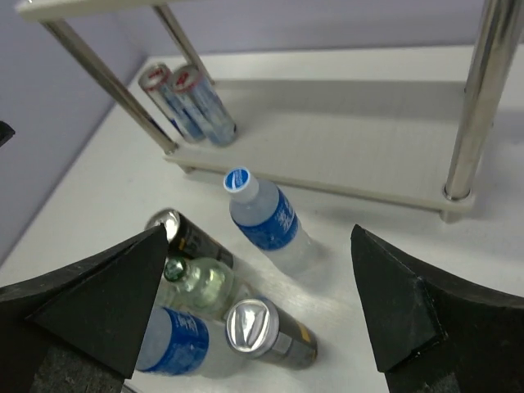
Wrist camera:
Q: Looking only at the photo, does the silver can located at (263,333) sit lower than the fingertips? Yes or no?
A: yes
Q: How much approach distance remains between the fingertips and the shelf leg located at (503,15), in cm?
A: 13.7 cm
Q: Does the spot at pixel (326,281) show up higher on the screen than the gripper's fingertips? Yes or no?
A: no
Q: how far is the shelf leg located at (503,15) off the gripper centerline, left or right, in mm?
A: 153 mm right
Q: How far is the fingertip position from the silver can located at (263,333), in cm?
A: 17.4 cm
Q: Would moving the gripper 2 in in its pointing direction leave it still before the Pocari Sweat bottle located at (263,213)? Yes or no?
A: yes
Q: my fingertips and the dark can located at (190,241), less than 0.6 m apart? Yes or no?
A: yes
